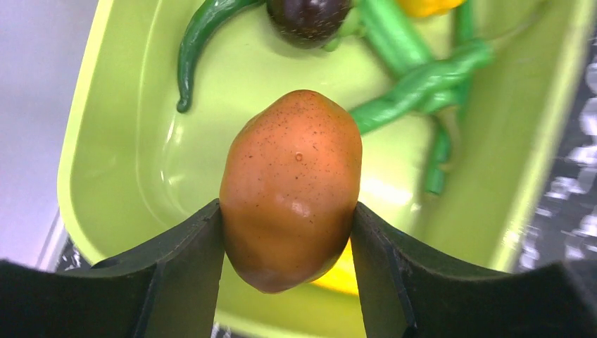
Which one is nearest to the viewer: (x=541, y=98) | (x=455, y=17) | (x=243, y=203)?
(x=243, y=203)

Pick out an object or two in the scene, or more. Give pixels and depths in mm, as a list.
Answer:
- lime-green tray [91, 161]: 198 mm
- brown potato [296, 151]: 111 mm
- dark aubergine [310, 14]: 215 mm
- green chilli [204, 43]: 255 mm

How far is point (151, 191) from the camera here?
25.5 centimetres

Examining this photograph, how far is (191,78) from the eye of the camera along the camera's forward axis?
255 millimetres

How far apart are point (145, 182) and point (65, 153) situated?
7.3 centimetres

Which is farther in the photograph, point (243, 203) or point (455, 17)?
point (455, 17)

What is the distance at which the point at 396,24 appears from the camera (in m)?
0.24

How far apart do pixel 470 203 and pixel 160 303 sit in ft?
0.68

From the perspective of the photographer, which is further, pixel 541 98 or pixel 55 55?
pixel 55 55

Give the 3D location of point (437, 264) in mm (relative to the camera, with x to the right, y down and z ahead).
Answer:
(35, 23, 74)

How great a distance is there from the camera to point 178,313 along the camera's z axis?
0.08 meters

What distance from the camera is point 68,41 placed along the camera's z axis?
9.71 inches

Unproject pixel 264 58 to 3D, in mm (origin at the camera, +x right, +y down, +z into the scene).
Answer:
(-25, -100, 268)

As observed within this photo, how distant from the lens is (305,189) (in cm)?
10.8

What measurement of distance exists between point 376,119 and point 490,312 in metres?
0.20

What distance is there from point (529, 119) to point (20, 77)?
379 millimetres

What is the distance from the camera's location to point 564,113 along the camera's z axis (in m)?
0.28

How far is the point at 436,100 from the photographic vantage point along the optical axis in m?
0.24
